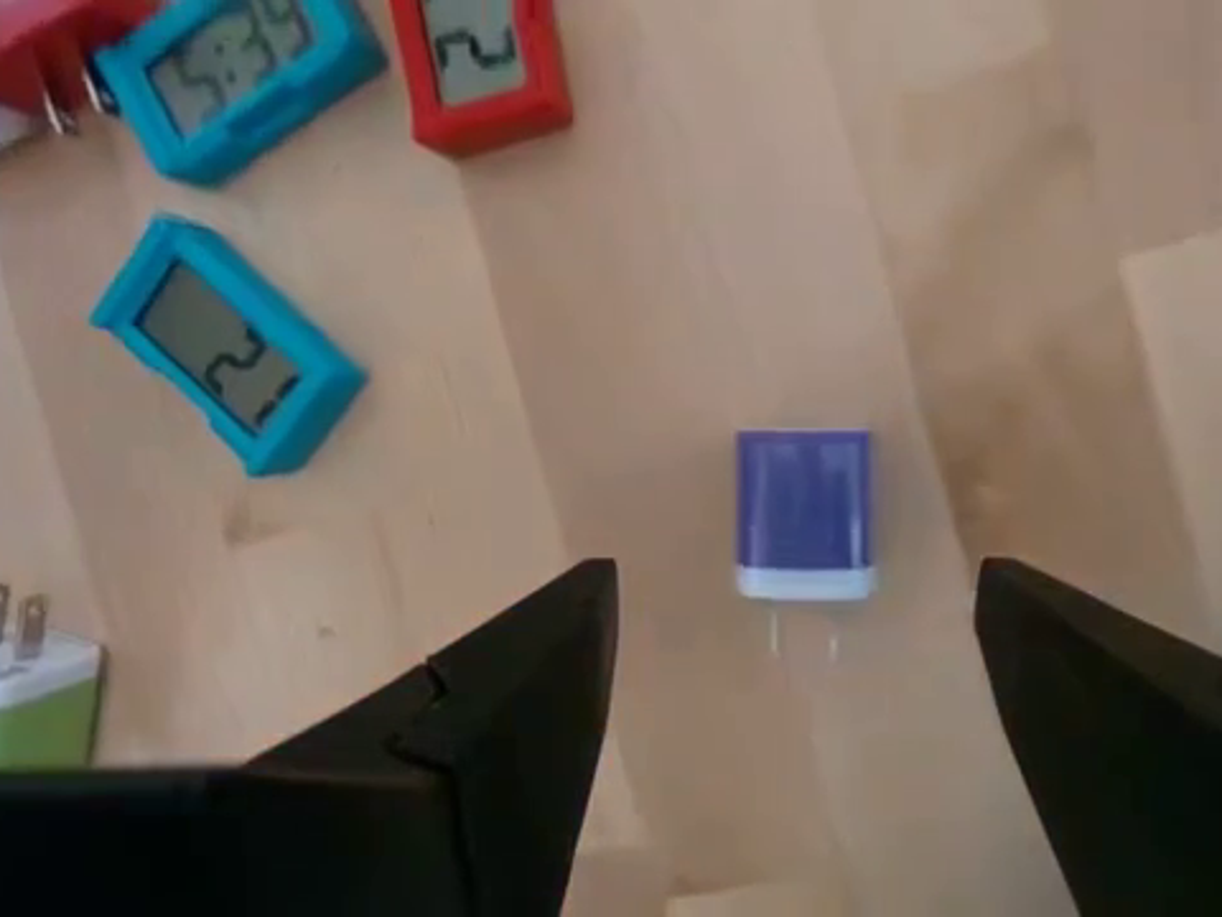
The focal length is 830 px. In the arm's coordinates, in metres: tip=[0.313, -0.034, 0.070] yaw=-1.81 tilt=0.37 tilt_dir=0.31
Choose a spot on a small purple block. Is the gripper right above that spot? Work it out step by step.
Small purple block: pixel (805, 505)
Where the gripper would land: (844, 531)
Gap right in the image: about -0.008 m
Gap up in the image: about 0.004 m
Image right, in the arm's axes = (cos(yaw), sin(yaw)) = (cos(-1.81), sin(-1.81)) = (-0.237, -0.972)
Image up, in the arm's axes = (-sin(yaw), cos(yaw)) = (0.972, -0.237)
Move = gap right * image right + gap up * image up = -0.008 * (-0.237, -0.972) + 0.004 * (0.972, -0.237) = (0.006, 0.007) m
New position = tip + move = (0.313, -0.034) + (0.006, 0.007) = (0.319, -0.027) m
Length of the move = sqrt(0.006^2 + 0.007^2) = 0.009 m
Lined up (within 0.02 m)? 0.009 < 0.02, so yes
